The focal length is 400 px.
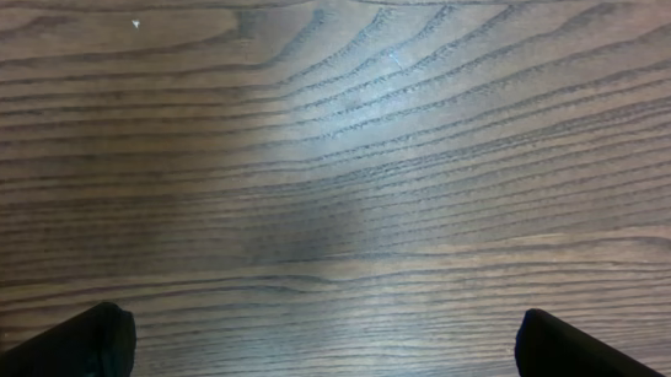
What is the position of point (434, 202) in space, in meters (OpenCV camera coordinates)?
(0.051, 0.007, 0.208)

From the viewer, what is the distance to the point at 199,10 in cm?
17.5

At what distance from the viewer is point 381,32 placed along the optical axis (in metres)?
0.188

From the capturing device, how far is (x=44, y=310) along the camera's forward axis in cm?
18.9

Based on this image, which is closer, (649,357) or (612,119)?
(612,119)

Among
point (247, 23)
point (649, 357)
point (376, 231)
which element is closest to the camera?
point (247, 23)

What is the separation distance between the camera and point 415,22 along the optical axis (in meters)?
0.190

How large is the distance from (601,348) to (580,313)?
0.187 m

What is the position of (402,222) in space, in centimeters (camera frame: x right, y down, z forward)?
(3.4, 1.8, 20.7)

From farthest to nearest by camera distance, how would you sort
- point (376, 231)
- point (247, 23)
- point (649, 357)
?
point (649, 357) → point (376, 231) → point (247, 23)

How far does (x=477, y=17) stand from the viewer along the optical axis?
19.4 centimetres

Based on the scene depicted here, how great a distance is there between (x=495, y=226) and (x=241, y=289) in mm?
137

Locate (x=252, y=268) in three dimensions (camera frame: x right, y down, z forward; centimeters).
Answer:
(-4.2, 4.0, 20.0)

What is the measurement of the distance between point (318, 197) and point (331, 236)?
0.84 inches

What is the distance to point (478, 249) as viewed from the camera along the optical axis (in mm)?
216

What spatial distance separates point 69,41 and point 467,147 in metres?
0.193

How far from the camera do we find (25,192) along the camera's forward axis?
178 millimetres

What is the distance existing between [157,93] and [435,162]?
0.451ft

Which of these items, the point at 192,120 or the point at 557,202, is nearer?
the point at 192,120

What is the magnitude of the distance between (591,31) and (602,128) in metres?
0.050

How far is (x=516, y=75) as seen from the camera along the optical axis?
20.2cm

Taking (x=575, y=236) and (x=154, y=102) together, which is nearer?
(x=154, y=102)

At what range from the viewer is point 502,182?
0.211 m
